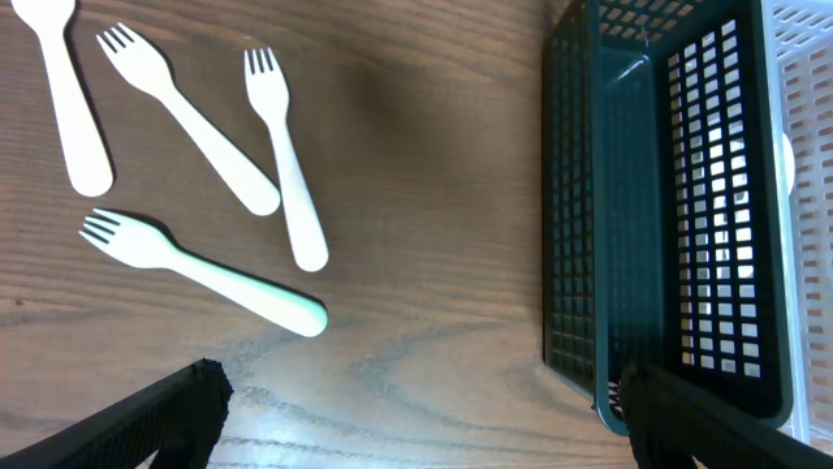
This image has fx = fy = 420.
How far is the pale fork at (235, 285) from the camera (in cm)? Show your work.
True size ≈ 15.8 cm
Opposite edges: (85, 222), (326, 323)
Size in the image = √((326 − 85)² + (323 − 222)²) = 261 px
Distance = focal length × true size / size in the image = 420 × 15.8 / 261 = 25.4 cm
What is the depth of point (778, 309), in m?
0.248
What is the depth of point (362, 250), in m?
0.288
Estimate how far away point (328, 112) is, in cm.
29.6
